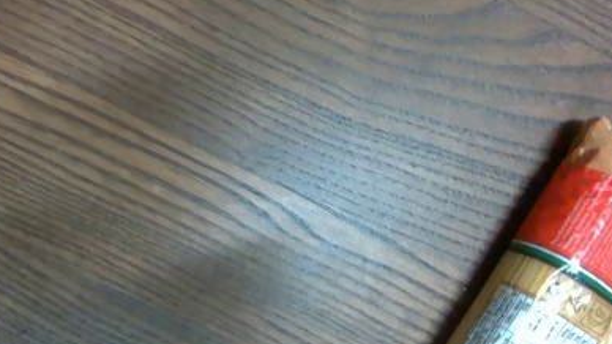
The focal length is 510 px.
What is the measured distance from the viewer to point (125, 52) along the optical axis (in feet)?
0.704

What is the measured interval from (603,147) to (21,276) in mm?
251

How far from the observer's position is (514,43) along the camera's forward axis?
0.252 metres

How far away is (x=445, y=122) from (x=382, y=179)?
3.9cm

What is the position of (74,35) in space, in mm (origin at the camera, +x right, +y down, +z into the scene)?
(-99, -59, 210)

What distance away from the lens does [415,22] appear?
24.3 cm

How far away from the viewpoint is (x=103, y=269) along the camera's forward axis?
8.18 inches

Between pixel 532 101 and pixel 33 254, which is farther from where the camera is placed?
pixel 532 101

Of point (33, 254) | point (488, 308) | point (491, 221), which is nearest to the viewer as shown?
point (33, 254)

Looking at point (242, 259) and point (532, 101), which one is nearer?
point (242, 259)

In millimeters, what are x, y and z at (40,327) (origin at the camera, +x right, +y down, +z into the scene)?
(-113, 66, 201)

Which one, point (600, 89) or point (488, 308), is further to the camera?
point (600, 89)

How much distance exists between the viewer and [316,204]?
0.229 meters

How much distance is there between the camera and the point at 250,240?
0.222 meters

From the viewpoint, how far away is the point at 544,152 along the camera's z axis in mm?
253

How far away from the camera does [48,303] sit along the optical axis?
20.2 cm

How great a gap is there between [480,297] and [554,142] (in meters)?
0.081

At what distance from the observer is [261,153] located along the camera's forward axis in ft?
0.737

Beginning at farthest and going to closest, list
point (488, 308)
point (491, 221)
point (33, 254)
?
point (491, 221)
point (488, 308)
point (33, 254)

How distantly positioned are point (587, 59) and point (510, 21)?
41 mm

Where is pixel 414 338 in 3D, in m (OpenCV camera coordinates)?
(0.048, 0.075, 0.235)

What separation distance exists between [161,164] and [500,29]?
16.6cm

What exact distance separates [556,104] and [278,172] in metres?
0.133
